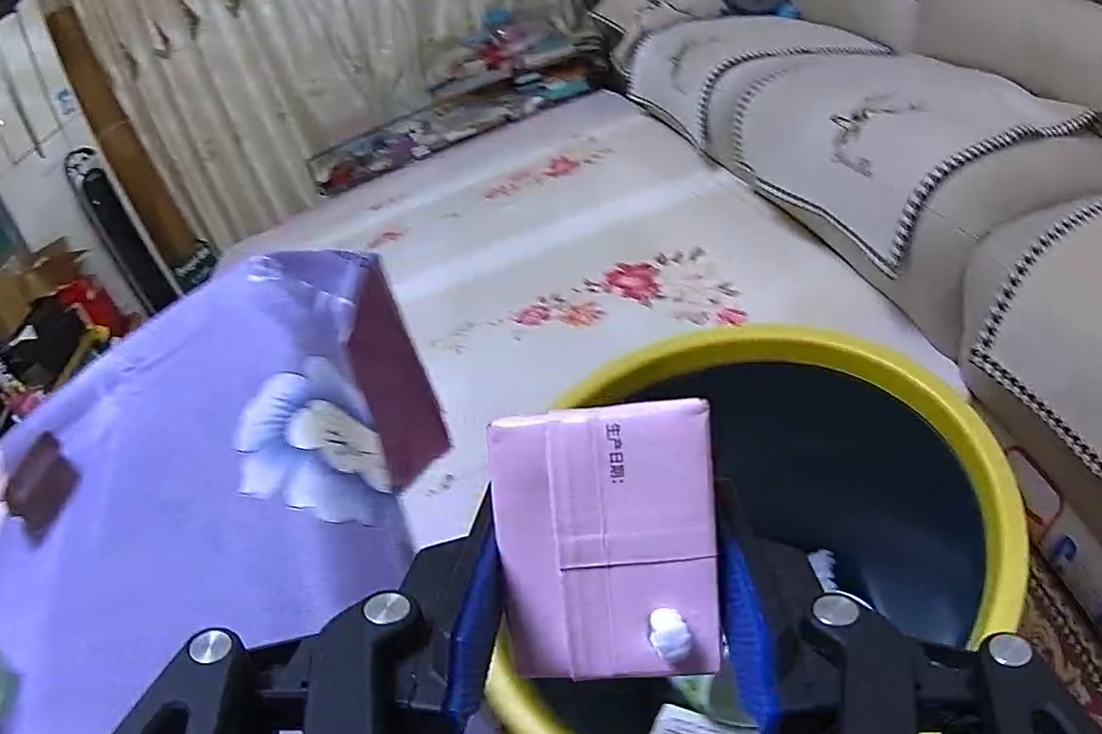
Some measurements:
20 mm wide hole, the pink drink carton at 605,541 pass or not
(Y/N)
N.
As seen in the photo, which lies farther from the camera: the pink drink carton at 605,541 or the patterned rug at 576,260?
The patterned rug.
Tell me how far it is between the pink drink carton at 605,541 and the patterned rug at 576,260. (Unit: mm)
1254 mm.
